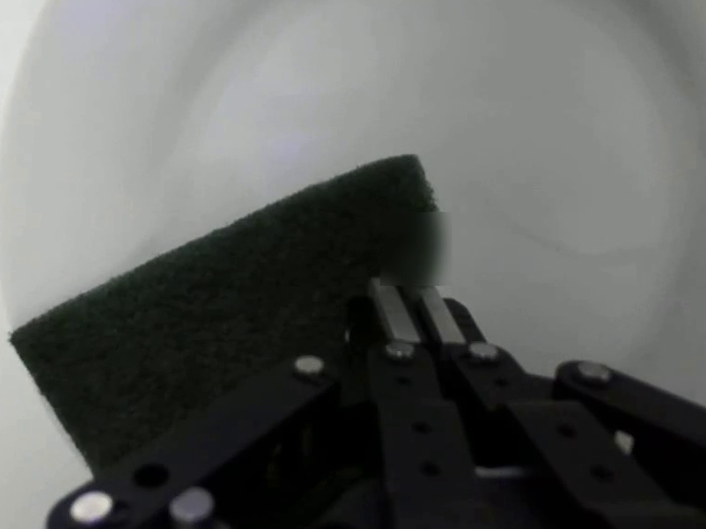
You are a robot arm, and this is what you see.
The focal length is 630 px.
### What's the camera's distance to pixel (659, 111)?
Looks like 19.8 centimeters.

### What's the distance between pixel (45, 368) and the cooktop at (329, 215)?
No cooktop in view, so I can't say.

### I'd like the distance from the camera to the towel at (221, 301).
Approximately 16.7 centimeters.

